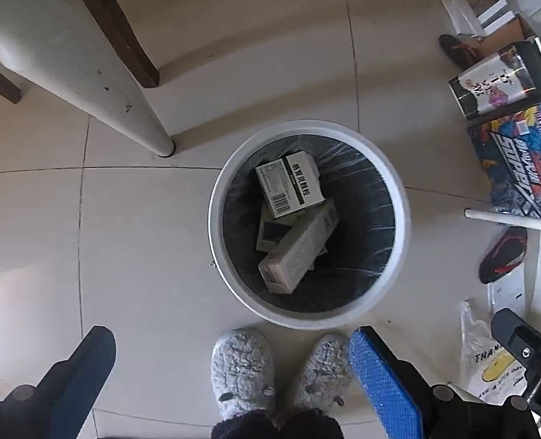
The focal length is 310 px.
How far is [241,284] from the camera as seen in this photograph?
1.154 feet

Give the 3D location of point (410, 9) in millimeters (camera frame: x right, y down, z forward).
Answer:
(436, -623, 683)

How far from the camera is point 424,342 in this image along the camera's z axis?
2.203 ft

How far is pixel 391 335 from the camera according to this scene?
659mm

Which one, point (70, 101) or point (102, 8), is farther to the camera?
point (102, 8)

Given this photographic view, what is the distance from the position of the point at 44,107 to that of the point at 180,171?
0.406 metres

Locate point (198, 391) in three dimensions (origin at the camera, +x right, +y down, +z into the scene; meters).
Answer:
(-0.154, 0.389, 0.602)

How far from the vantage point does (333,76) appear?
0.646 metres

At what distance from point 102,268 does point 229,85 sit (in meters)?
0.485

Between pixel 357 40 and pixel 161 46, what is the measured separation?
47.5 centimetres

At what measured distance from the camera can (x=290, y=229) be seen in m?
0.501

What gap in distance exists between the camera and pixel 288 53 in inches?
24.97

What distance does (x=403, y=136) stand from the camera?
2.183ft

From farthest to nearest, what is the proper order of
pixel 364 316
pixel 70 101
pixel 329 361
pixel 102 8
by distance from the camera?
pixel 364 316, pixel 329 361, pixel 102 8, pixel 70 101

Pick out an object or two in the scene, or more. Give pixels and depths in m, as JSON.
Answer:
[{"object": "white bin", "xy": [222, 246], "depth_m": 0.347}]

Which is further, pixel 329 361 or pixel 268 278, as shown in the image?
pixel 329 361

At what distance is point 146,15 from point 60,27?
60.8 centimetres

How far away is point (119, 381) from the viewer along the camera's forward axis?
1.900 feet
